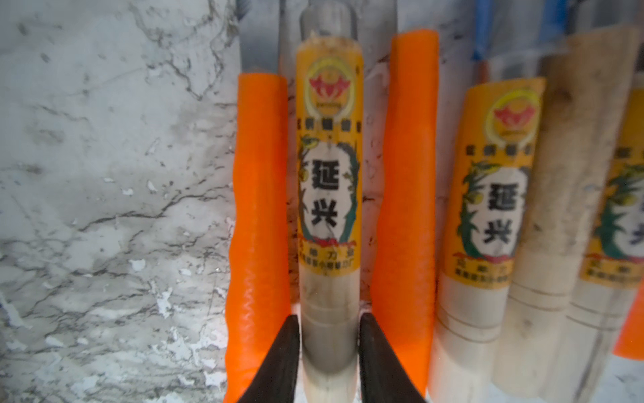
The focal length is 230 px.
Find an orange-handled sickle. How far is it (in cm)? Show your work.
Pixel: (403, 286)
Opposite edges: (380, 211), (434, 213)
Span in pixels = sqrt((434 - 380)^2 + (213 - 211)^2) = 54 px
Physical span: about 1.9 cm
Distance = focal length * physical span / span in pixels = 230 * 1.9 / 54 = 8.1 cm
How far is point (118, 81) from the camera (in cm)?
7.9
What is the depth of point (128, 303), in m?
0.11
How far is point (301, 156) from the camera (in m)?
0.07
